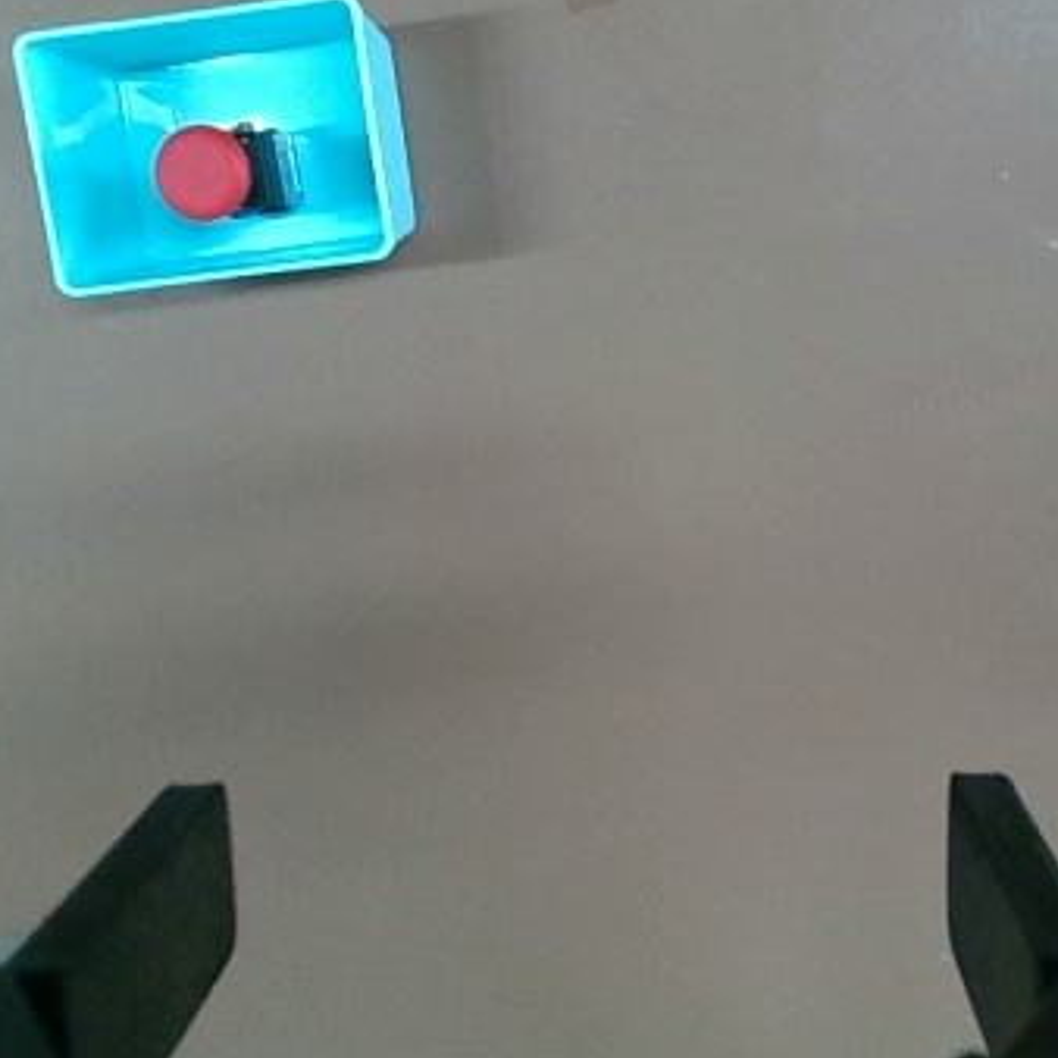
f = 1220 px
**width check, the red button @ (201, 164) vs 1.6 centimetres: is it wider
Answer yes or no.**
Yes

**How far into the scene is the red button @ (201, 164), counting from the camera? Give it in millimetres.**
Approx. 484 millimetres

